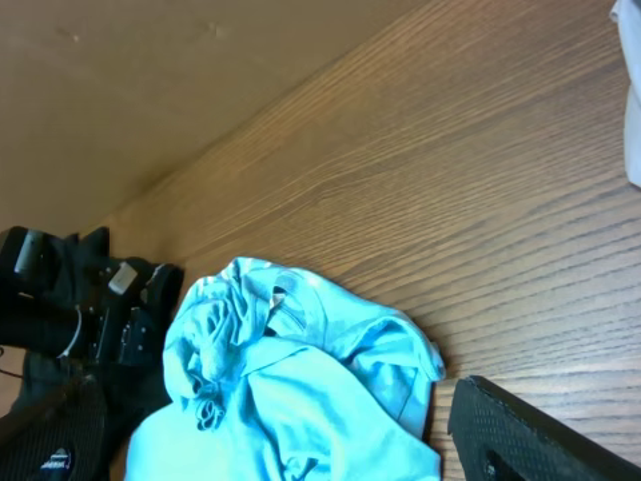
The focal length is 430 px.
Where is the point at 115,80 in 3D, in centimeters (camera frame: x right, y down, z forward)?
(-23.9, -18.6, 48.1)

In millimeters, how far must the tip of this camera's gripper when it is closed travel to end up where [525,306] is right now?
285

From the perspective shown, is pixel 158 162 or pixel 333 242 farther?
pixel 158 162

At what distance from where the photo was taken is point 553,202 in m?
0.34

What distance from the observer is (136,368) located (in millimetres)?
529

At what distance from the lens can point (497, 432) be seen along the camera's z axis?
0.262ft

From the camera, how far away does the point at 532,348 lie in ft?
1.05

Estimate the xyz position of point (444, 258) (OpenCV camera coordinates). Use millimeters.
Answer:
(103, 15, 377)

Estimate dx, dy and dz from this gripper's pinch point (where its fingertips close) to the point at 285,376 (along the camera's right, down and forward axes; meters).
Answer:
(-0.024, 0.091, 0.307)

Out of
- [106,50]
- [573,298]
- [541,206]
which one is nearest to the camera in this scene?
[573,298]

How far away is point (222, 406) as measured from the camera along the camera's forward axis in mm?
442

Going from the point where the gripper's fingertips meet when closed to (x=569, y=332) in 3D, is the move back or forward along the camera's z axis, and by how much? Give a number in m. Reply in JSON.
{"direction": "forward", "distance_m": 0.217}

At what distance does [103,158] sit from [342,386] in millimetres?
488

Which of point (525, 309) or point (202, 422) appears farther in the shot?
point (202, 422)

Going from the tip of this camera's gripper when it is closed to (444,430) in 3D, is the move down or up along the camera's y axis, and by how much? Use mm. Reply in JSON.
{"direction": "down", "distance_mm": 110}

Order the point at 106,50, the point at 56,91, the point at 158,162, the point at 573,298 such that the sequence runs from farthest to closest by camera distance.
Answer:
the point at 158,162 > the point at 56,91 > the point at 106,50 > the point at 573,298

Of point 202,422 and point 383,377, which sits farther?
point 202,422

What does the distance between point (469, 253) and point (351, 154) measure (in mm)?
169

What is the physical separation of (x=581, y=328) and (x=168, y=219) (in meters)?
0.54

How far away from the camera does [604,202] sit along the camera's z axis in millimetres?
320

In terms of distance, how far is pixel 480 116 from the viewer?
15.45 inches

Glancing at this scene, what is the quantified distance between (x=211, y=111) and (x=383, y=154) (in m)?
0.26

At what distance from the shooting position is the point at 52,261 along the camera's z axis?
46.0 centimetres

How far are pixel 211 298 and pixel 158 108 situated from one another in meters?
0.26

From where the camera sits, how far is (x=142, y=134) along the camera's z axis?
1.903ft

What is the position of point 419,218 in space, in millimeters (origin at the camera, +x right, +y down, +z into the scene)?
(88, -20, 400)

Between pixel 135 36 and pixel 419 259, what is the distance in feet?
1.20
